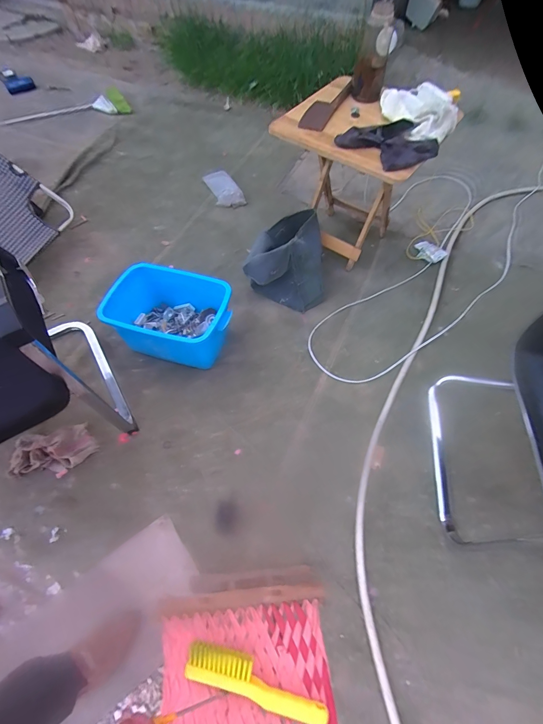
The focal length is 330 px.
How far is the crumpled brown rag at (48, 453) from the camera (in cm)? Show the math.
Edge pixels: (9, 463), (98, 444)
Actual size: about 28.4 cm
Size in the image = sqrt((98 - 9)^2 + (463 - 444)^2) = 91 px
Distance from the camera = focal length * actual size / size in the image = 330 * 28.4 / 91 = 103.0 cm
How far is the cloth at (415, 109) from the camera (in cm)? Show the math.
Edge pixels: (380, 111), (458, 111)
Actual size: about 24.3 cm
Size in the image = 458 - 380 = 78 px
Distance from the camera = focal length * actual size / size in the image = 330 * 24.3 / 78 = 102.8 cm
